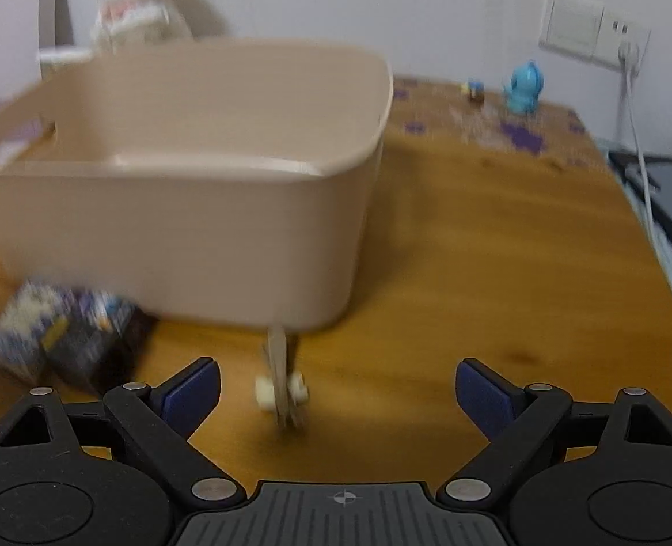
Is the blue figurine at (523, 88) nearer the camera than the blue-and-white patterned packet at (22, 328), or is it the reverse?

The blue-and-white patterned packet is the nearer one.

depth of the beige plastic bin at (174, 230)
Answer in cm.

I'd estimate 18.5 cm.

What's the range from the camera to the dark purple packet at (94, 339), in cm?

The dark purple packet at (94, 339) sits about 20.6 cm away.

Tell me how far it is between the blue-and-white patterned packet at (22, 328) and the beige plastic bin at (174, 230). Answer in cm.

It comes to 13.9 cm.

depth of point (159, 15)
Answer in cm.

Looks like 46.3 cm.

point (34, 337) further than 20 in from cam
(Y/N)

N

